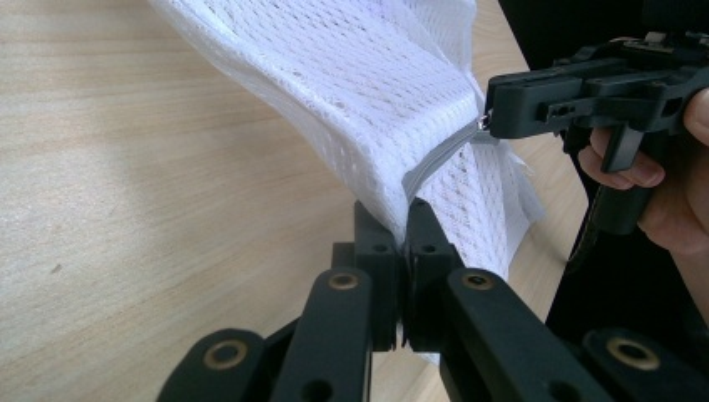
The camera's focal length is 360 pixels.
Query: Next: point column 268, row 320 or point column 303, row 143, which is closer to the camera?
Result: Point column 268, row 320
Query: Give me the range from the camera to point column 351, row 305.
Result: Around 2.6 inches
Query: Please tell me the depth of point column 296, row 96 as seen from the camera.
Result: Around 3.9 inches
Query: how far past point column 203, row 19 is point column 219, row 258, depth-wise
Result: Around 0.8 inches
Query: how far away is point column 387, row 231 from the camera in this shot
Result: Around 3.6 inches
